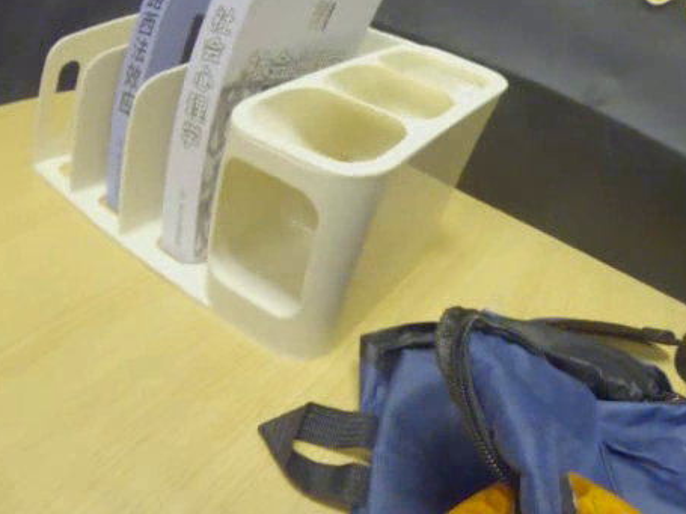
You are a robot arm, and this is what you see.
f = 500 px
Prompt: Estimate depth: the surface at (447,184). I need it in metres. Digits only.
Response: 0.386

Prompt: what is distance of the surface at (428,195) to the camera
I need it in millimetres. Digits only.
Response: 348

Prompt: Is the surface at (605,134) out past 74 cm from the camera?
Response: No.

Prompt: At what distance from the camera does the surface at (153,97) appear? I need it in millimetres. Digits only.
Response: 328

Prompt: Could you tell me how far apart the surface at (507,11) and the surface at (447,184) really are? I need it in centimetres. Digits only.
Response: 35.2

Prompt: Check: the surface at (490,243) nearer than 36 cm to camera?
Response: No.

